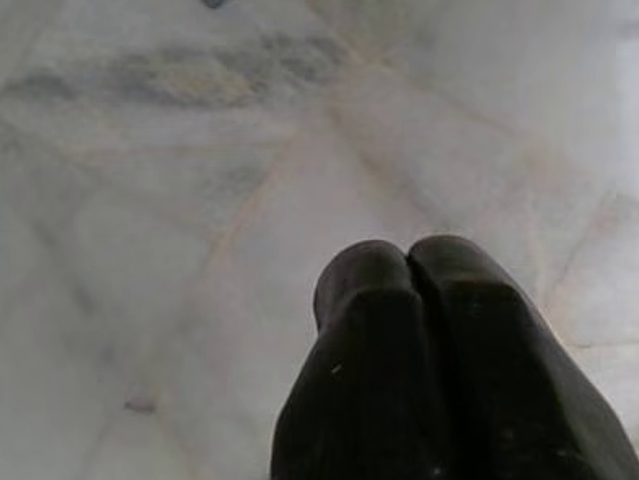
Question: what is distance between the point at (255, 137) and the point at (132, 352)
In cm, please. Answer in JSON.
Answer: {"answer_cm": 25.8}

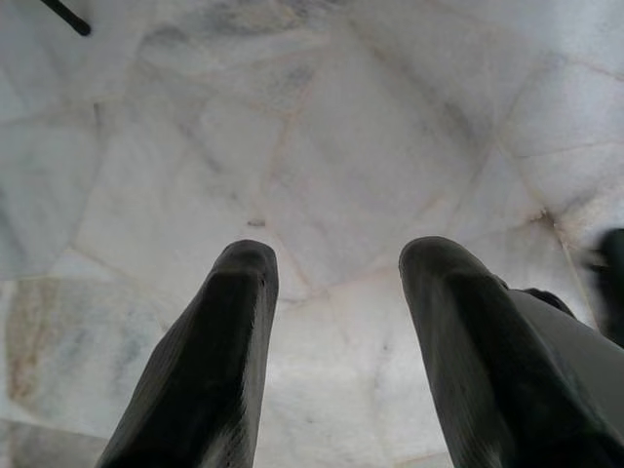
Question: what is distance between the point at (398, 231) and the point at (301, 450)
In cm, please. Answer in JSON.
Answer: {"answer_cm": 41.8}

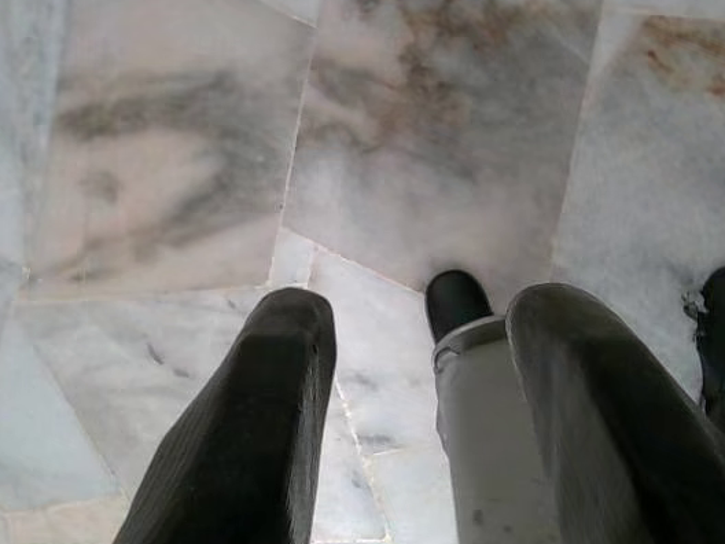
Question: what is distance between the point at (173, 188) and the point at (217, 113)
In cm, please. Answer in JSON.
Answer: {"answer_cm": 10.3}

